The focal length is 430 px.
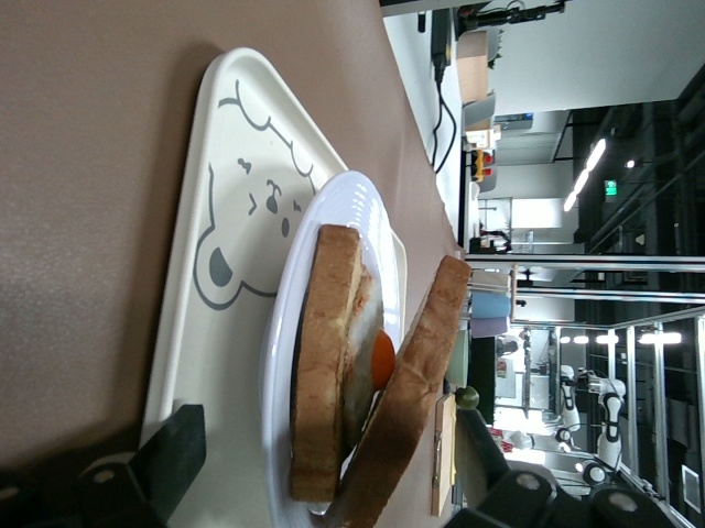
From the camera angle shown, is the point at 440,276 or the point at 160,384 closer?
the point at 160,384

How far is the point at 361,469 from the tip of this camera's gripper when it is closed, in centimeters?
2.2

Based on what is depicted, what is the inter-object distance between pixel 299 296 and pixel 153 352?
0.193ft

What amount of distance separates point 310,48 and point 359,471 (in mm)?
242

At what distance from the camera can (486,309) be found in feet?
4.02

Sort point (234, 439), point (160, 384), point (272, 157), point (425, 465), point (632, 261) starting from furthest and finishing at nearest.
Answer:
point (632, 261) → point (425, 465) → point (272, 157) → point (234, 439) → point (160, 384)

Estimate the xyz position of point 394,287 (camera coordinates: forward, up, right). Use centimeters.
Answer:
(47.5, -2.1, 4.3)

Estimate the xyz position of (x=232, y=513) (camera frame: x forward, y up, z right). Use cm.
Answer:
(19.3, -11.2, -5.6)

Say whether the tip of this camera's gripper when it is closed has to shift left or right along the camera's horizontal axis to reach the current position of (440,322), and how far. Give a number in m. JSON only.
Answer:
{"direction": "right", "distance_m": 0.047}

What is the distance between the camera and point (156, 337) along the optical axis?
15.0 cm

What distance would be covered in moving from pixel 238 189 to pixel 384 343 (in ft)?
0.35

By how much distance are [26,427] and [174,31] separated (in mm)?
137

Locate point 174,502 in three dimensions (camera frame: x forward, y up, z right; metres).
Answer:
(0.128, -0.071, -0.055)

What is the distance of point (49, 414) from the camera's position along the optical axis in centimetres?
11.3

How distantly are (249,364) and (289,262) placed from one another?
0.207 ft

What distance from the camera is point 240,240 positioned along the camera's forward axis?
19.6cm

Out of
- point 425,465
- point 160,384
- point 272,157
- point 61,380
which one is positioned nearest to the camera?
point 61,380

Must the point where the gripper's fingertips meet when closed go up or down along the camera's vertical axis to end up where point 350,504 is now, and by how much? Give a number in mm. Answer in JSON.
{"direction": "down", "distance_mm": 32}

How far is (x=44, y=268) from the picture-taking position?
0.367 feet

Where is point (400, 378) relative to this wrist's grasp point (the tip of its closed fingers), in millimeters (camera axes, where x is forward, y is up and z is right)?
(10, 17, 28)

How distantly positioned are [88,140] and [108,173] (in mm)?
11

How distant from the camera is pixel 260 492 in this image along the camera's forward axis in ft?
0.71

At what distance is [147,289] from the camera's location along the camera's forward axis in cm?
14.6

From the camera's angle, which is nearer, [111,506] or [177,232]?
[111,506]

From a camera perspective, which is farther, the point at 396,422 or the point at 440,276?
the point at 440,276

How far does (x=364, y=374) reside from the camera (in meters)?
0.21

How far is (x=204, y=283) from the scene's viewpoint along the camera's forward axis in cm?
17.2
